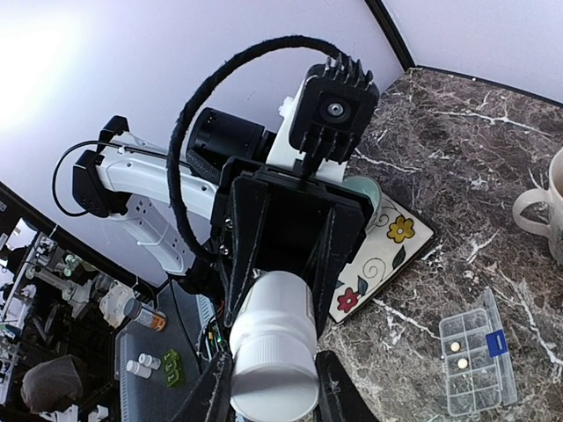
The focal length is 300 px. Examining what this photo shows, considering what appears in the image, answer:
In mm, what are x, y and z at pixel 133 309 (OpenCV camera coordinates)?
(-345, 242, 663)

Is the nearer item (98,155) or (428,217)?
(98,155)

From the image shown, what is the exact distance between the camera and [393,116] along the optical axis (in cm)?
64.6

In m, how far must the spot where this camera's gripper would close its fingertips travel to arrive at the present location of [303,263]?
0.109

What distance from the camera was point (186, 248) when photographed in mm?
532

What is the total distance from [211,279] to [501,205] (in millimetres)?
554

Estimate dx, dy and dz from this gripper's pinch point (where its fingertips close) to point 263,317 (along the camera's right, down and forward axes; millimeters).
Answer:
(-4, -16, 5)

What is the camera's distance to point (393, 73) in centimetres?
77.2

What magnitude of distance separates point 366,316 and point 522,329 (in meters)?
0.229

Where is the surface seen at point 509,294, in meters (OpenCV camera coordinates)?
(0.304, 0.107, 0.295)

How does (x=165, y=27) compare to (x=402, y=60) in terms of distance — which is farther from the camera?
(x=402, y=60)

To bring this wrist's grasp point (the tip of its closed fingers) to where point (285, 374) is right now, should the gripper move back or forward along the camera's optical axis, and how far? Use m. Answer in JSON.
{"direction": "back", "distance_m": 0.017}

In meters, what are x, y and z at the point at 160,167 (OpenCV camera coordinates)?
(-0.125, -0.049, 0.316)

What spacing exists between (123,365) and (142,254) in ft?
1.129

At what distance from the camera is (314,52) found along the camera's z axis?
2.224ft

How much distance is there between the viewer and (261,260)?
0.196 m

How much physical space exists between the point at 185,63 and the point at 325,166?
1.827 ft

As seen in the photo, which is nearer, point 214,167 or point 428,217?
point 214,167

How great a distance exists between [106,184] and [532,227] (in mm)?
520

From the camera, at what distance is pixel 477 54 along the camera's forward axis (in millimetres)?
496

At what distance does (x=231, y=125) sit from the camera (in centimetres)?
25.5

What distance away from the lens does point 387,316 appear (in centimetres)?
39.7

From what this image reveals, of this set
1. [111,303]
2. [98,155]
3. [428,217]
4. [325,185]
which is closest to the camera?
[325,185]

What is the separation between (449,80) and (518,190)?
36.2cm

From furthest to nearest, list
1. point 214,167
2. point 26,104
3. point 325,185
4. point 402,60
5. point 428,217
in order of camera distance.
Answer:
point 402,60 > point 26,104 > point 428,217 > point 214,167 > point 325,185

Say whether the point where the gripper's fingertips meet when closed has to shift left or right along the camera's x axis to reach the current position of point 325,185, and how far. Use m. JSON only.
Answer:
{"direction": "right", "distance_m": 0.033}

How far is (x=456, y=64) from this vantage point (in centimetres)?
58.3
